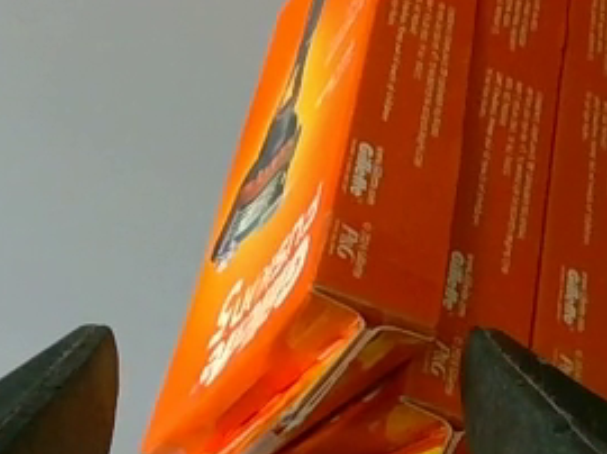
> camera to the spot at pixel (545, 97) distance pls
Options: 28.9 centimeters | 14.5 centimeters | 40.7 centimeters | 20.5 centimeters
20.5 centimeters
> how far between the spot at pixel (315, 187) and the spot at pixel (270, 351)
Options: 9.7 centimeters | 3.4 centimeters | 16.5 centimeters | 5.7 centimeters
3.4 centimeters
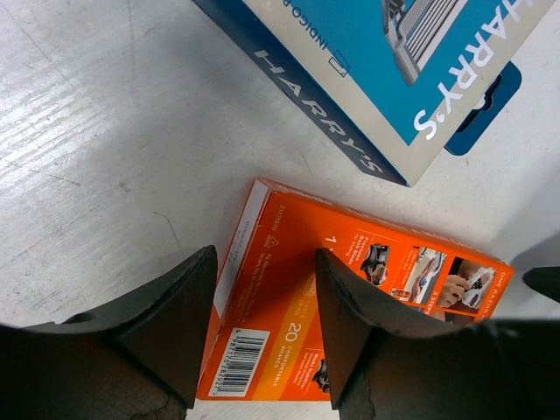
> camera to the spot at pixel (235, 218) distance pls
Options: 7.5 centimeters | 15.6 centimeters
15.6 centimeters
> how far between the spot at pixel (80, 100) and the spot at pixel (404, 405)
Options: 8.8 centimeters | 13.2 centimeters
13.2 centimeters
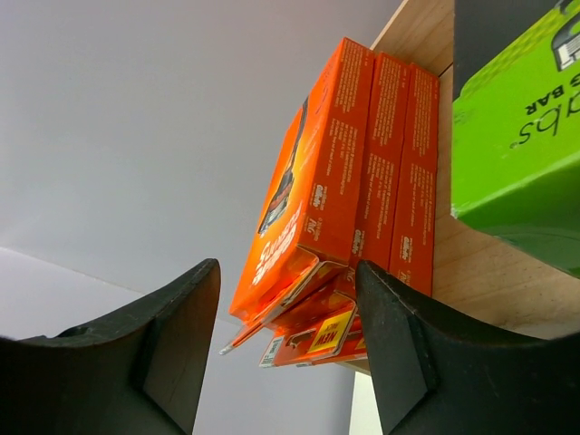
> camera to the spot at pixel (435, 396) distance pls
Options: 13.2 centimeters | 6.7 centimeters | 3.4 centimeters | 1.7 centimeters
6.7 centimeters
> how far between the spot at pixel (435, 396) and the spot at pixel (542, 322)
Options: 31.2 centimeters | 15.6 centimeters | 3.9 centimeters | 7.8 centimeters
7.8 centimeters
